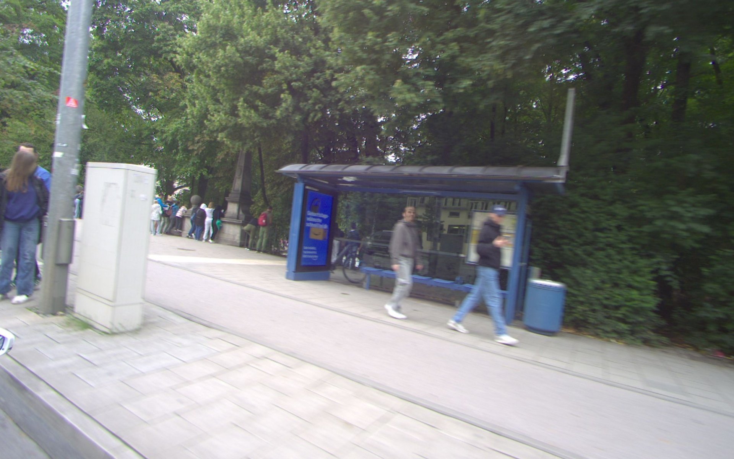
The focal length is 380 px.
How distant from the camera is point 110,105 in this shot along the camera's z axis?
27485mm

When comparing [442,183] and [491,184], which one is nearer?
[491,184]

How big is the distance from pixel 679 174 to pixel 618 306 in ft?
9.34

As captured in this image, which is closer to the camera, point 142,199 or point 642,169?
point 142,199

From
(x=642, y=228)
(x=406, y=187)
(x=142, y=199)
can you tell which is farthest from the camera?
(x=406, y=187)

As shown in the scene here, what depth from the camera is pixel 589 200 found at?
6.88m

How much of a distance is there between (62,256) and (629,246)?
810cm

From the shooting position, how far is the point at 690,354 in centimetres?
606

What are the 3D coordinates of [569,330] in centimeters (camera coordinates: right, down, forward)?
(364, 157, 682)

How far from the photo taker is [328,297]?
670cm

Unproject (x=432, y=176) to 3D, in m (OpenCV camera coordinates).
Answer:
(1.12, -1.07, 6.58)

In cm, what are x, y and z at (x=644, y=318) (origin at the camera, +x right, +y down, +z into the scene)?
(464, 128, 634)

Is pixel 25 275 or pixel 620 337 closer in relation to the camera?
pixel 25 275

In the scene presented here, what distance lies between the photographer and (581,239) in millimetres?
7054

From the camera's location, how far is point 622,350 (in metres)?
5.67

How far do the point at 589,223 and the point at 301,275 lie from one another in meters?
5.86

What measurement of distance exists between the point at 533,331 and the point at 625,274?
1.93 metres

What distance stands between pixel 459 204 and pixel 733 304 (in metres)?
4.85

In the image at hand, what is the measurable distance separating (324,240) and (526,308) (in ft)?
15.4

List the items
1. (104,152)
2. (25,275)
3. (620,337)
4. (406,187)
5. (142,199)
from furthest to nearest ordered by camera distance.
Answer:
(104,152) > (406,187) > (620,337) > (25,275) > (142,199)

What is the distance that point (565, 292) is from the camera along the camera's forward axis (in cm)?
604

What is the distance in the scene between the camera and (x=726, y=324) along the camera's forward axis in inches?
251

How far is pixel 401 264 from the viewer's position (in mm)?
5571
